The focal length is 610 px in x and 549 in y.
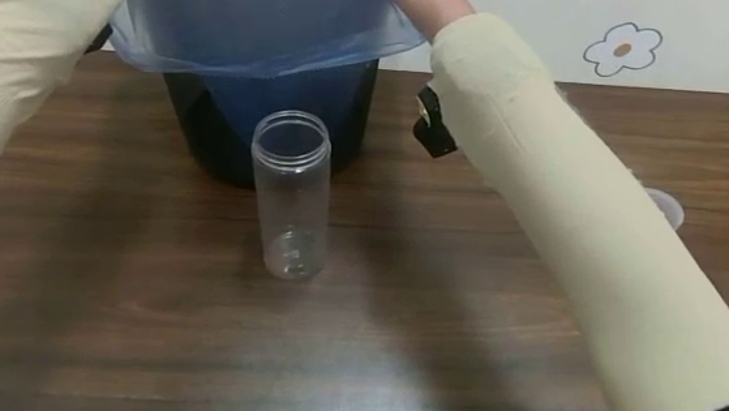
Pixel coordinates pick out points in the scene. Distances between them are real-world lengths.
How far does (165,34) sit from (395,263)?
290 mm

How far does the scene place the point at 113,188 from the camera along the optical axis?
0.604m

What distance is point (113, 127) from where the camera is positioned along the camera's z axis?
0.657 m

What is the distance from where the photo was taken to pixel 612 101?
2.428ft

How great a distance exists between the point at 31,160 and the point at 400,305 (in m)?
0.404

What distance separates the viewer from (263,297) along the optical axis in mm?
529

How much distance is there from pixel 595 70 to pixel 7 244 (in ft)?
2.161

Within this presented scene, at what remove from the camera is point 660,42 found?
26.55 inches

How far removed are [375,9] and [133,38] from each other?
18.5cm

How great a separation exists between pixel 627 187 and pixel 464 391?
26.7 cm

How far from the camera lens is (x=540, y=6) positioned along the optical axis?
2.079 ft

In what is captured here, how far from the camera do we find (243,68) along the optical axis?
44.3cm

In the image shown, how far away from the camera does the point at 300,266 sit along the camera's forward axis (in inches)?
22.21

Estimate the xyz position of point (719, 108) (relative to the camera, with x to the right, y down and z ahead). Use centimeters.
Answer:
(45.2, -13.6, 74.6)

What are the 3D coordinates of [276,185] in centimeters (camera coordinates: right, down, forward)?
(-6.6, -1.7, 45.8)

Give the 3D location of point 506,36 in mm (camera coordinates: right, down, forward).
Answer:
(81, -105, 329)

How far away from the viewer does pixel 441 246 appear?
0.569 metres
